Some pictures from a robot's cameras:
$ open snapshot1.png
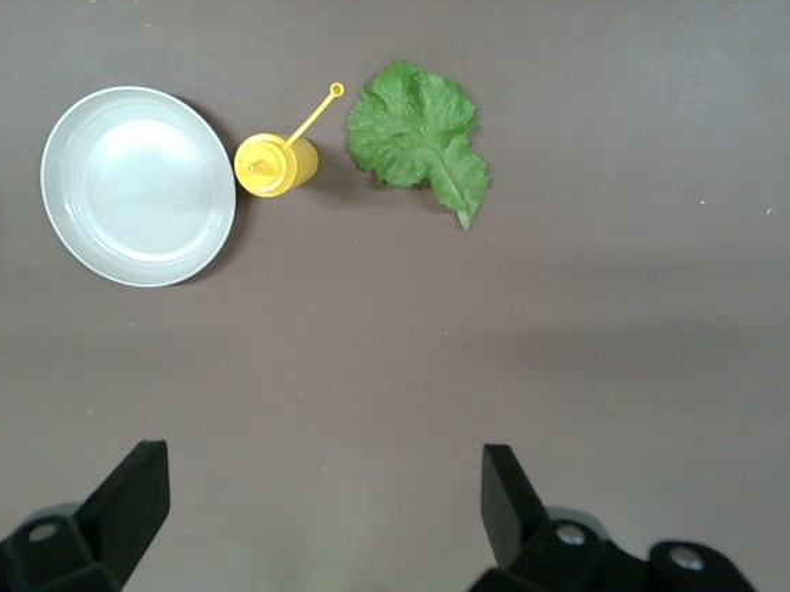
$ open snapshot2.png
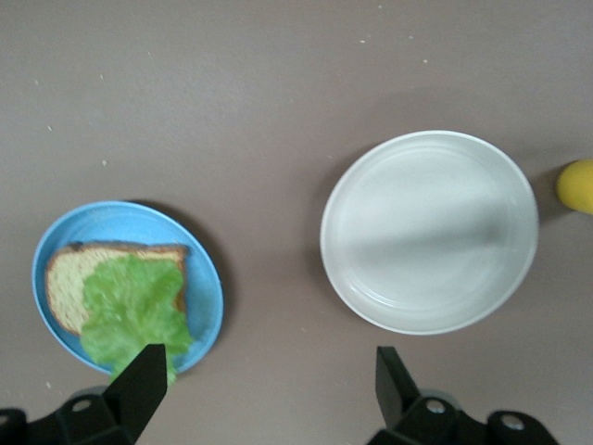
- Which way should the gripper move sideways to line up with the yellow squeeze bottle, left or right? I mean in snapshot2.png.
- Right
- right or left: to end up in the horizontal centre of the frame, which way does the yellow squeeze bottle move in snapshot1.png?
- Right
